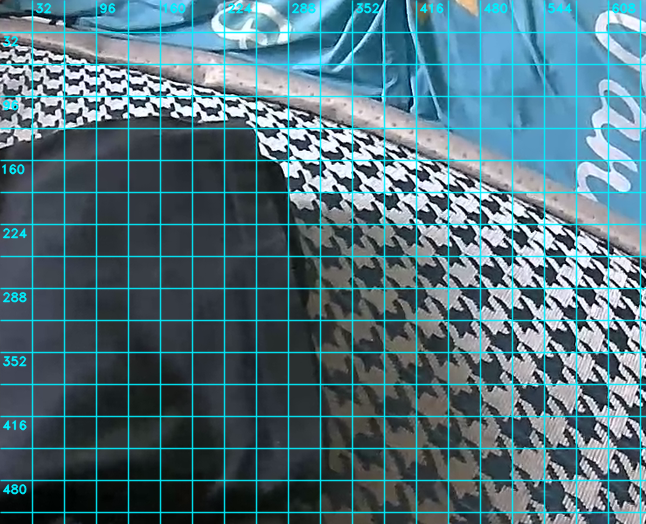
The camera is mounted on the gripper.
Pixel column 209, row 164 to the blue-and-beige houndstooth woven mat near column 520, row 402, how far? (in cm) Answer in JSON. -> {"result_cm": 17.4}
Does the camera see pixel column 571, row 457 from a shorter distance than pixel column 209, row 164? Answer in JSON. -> {"result": true}
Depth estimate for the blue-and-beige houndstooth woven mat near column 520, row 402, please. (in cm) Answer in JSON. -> {"result_cm": 26.9}
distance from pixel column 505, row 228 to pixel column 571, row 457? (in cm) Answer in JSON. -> {"result_cm": 15.6}
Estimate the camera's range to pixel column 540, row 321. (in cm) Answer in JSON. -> {"result_cm": 30.9}
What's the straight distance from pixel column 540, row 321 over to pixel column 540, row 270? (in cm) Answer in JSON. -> {"result_cm": 4.2}
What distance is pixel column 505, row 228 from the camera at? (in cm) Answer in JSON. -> {"result_cm": 36.9}
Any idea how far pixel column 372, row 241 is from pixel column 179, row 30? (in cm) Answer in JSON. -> {"result_cm": 28.8}
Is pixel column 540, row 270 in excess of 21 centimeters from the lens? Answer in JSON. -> {"result": true}
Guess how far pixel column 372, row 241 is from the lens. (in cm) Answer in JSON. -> {"result_cm": 34.1}
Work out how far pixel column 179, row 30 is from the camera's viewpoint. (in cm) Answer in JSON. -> {"result_cm": 51.1}
